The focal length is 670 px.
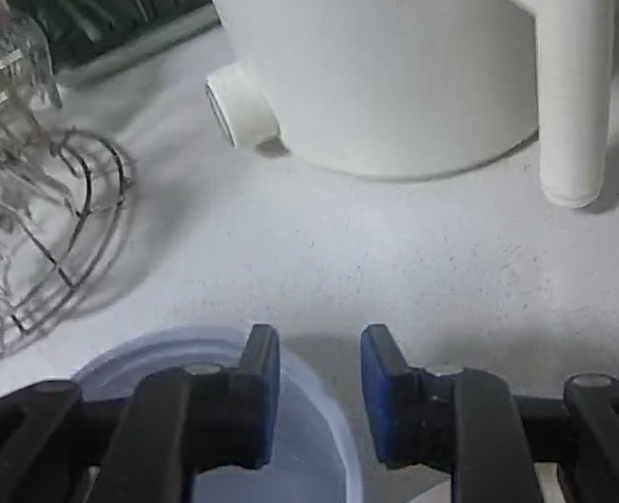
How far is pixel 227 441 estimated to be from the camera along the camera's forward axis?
0.097 meters

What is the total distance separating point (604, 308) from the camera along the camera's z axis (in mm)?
236

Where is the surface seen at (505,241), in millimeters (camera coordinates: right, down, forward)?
(79, -3, 266)

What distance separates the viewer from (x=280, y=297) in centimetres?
27.9

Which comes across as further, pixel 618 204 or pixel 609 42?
pixel 618 204

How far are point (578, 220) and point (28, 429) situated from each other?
0.237 m

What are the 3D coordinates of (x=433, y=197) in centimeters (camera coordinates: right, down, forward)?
(5.4, -2.3, 29.0)

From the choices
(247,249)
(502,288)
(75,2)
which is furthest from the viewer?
(75,2)

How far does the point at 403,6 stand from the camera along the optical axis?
22.1cm

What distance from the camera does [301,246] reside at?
0.293 m

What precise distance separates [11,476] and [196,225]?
0.255 m

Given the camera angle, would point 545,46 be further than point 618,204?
No

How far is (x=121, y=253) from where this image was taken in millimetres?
319

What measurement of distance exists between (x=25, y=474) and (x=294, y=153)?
0.861 feet

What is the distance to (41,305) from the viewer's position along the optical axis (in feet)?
1.007

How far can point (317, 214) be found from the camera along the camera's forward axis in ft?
0.990

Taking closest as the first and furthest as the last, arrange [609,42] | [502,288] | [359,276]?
[609,42], [502,288], [359,276]

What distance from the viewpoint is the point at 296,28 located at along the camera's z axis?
240 millimetres

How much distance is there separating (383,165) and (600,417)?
8.71 inches

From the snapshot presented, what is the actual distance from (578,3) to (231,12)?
0.146 meters

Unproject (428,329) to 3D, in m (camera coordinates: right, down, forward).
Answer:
(0.045, 0.030, 0.252)

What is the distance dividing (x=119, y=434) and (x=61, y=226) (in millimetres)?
274

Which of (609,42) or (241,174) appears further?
(241,174)
